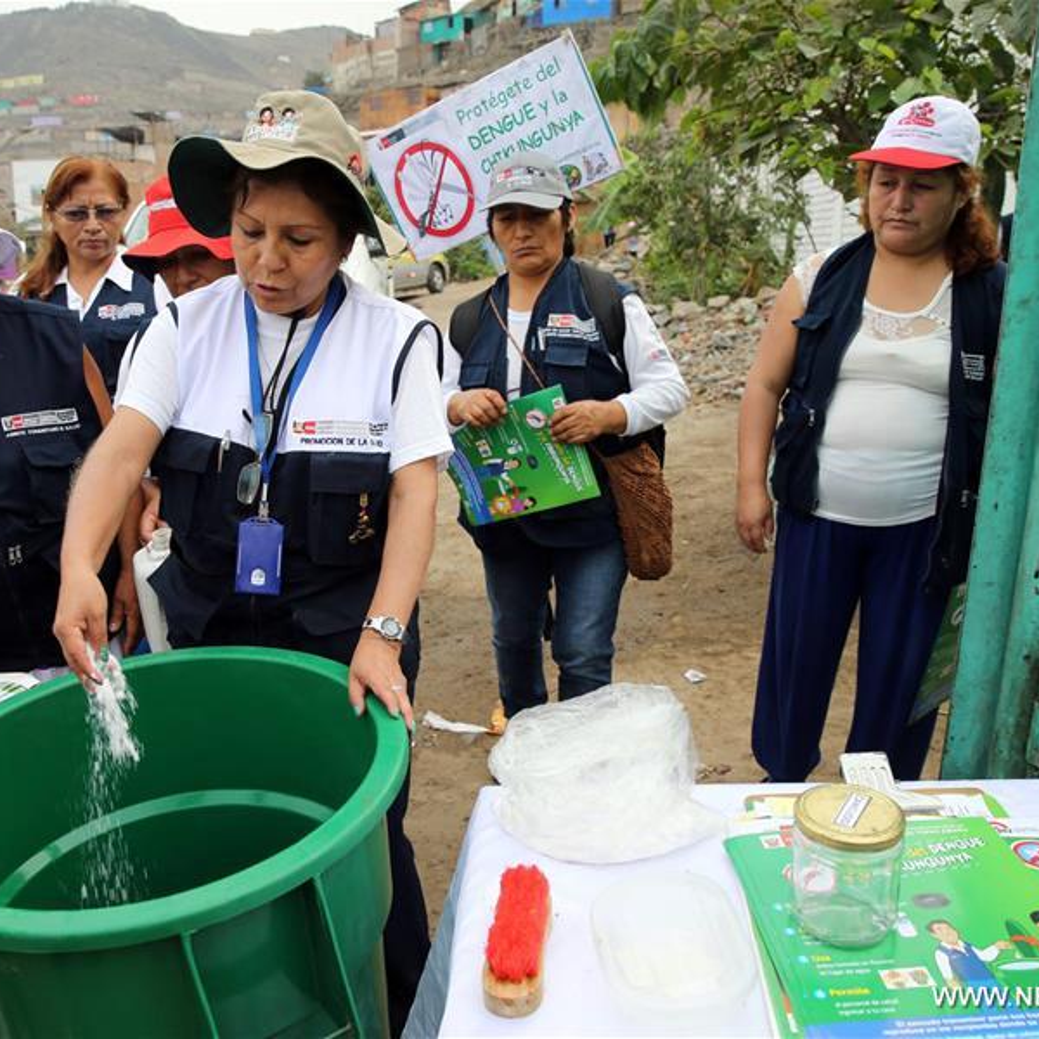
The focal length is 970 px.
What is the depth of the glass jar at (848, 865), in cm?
107.6
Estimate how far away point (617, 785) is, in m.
1.419
